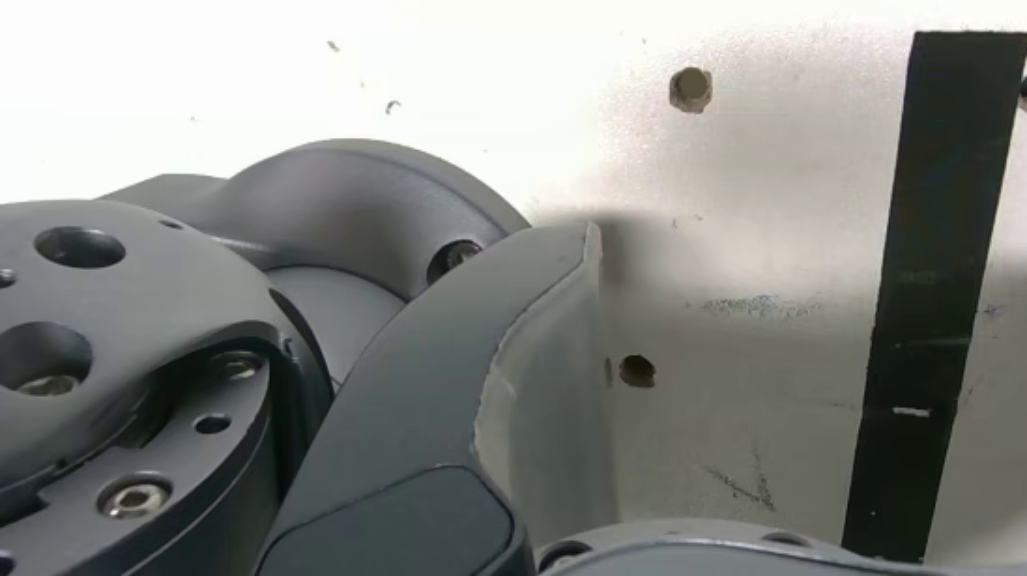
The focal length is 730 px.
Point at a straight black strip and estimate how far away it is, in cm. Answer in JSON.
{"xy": [936, 302], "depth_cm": 15.3}
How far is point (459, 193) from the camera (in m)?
0.157
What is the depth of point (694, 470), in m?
0.185
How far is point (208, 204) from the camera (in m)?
0.161
